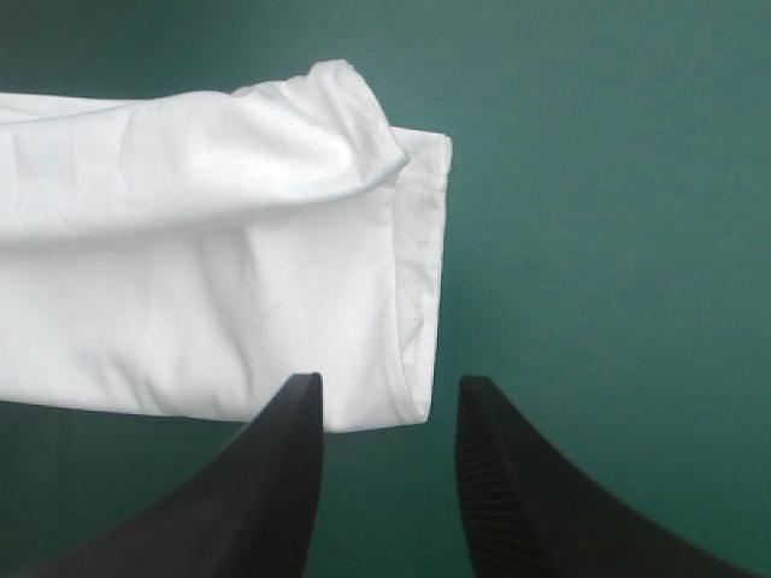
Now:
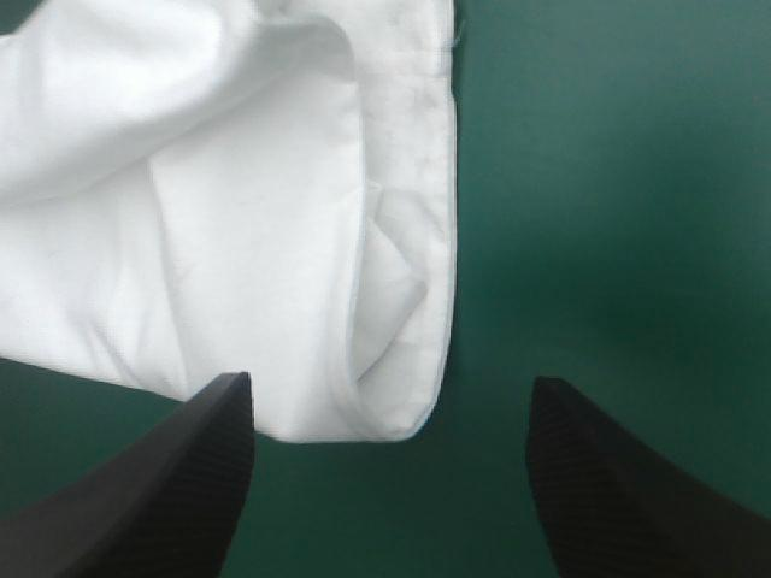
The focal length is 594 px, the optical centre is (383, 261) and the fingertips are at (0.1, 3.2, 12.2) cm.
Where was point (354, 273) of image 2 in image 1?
[396, 312]
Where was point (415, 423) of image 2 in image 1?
[425, 413]
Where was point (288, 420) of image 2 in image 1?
[345, 415]
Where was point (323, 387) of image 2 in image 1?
[381, 386]
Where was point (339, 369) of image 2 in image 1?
[396, 373]
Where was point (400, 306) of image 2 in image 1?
[407, 337]
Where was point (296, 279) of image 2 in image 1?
[350, 316]
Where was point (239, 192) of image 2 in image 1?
[309, 254]
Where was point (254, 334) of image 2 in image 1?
[318, 354]
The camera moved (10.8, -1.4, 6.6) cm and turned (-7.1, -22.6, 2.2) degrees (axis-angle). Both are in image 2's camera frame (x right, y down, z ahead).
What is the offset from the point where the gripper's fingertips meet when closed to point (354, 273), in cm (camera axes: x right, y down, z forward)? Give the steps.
In image 1: (396, 312)
Lens distortion: small
Corrected for the turn = (396, 312) rotated by (7.1, 22.6, -2.2) degrees = (646, 233)
Shift in x = 646 − 354 = 292 px
Pixels from centre = 646 − 383 = 263 px
Depth = (focal length × move right − pixels from centre × move ahead) ÷ shift = (594 × 10.8 − 263 × 6.6) ÷ 292 = (6415.2 − 1735.8) ÷ 292 = 4679.4 ÷ 292 = 16.0 cm
Right of the camera = (x − centre x) × depth ÷ focal length = (354 − 383) × 16.0 ÷ 594 = -0.8 cm
Down from the camera = (y − centre y) × depth ÷ focal length = (273 − 261) × 16.0 ÷ 594 = 0.3 cm
From the fingertips = (right, down, depth) − fingertips = (-0.8, 0.3, 16.0) − (0.1, 3.2, 12.2) = (-0.9, -2.9, 3.8) cm
Is that point where the fingertips would close? no
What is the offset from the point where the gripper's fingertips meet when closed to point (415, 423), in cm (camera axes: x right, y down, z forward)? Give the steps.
In image 1: (425, 413)
Lens distortion: small
Corrected for the turn = (425, 413) rotated by (7.1, 22.6, -2.2) degrees = (682, 342)
Shift in x = 682 − 415 = 267 px
Pixels from centre = 682 − 383 = 299 px
Depth = (focal length × move right − pixels from centre × move ahead) ÷ shift = (594 × 10.8 − 299 × 6.6) ÷ 267 = (6415.2 − 1973.4) ÷ 267 = 4441.8 ÷ 267 = 16.6 cm
Right of the camera = (x − centre x) × depth ÷ focal length = (415 − 383) × 16.6 ÷ 594 = 0.9 cm
Down from the camera = (y − centre y) × depth ÷ focal length = (423 − 261) × 16.6 ÷ 594 = 4.5 cm
From the fingertips = (right, down, depth) − fingertips = (0.9, 4.5, 16.6) − (0.1, 3.2, 12.2) = (0.8, 1.3, 4.4) cm
Is that point where the fingertips would close? no
